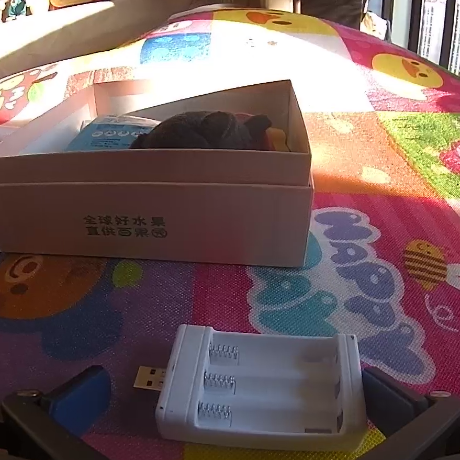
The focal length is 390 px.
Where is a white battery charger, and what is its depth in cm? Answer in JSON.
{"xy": [260, 390], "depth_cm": 12.6}
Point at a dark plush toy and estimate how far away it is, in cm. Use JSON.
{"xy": [205, 131], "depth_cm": 21.7}
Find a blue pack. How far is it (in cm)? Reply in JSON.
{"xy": [111, 133], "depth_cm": 27.5}
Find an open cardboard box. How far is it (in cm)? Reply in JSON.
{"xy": [148, 217], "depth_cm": 20.6}
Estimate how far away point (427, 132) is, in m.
0.39
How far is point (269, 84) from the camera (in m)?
0.33
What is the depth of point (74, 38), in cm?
123.8
